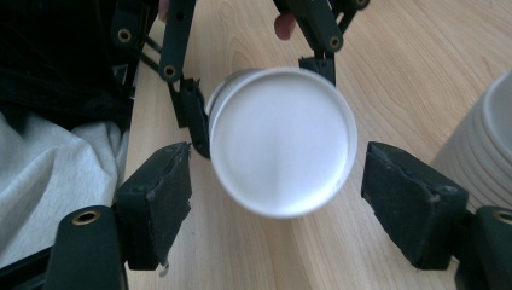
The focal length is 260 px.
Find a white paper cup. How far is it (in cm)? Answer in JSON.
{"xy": [283, 132], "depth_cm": 11.4}
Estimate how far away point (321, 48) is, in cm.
12.9
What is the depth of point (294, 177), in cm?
11.7
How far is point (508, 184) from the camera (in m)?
0.100
